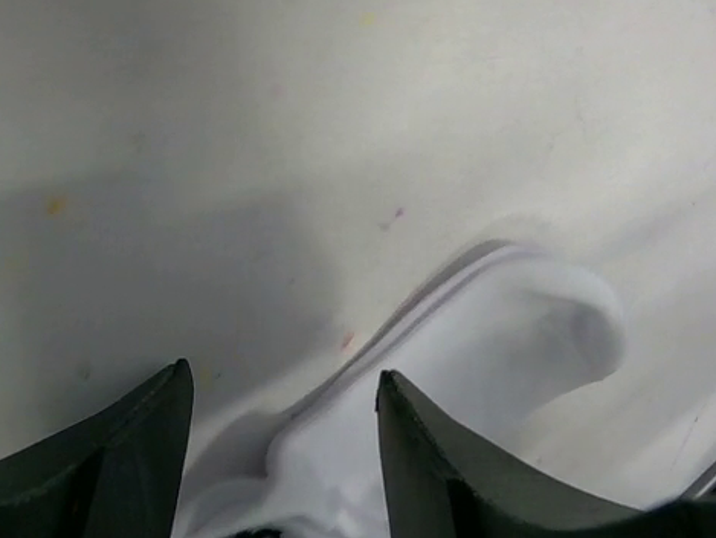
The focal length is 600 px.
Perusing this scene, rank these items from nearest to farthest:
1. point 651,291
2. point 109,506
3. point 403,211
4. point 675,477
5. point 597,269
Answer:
1. point 109,506
2. point 403,211
3. point 597,269
4. point 651,291
5. point 675,477

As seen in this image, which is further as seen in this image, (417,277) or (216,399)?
(417,277)

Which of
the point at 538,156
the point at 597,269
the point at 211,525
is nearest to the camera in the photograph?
the point at 211,525

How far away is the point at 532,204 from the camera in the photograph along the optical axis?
0.721ft

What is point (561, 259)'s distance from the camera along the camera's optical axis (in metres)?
0.24

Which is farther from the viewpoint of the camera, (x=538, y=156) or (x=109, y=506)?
(x=538, y=156)

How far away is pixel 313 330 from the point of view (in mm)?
171

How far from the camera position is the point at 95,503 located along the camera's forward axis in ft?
0.26

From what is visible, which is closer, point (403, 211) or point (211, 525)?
point (211, 525)

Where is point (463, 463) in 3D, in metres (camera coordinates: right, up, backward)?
(0.015, -0.028, -0.087)

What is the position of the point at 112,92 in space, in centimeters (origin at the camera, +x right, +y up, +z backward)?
(-5.0, 3.6, -12.0)

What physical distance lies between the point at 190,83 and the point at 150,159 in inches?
0.73

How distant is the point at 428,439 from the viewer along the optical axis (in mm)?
97

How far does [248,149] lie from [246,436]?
0.262ft

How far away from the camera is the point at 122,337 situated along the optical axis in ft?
0.44

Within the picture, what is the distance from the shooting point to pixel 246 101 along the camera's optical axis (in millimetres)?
139

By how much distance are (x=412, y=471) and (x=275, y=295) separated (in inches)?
2.85

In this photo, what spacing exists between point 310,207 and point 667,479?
357 millimetres

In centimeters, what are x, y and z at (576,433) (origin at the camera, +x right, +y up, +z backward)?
(10.6, -8.0, -29.5)

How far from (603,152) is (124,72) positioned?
7.25 inches

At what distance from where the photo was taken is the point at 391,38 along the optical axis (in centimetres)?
16.1

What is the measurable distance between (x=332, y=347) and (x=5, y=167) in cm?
10.0

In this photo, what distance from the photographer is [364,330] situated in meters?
0.18
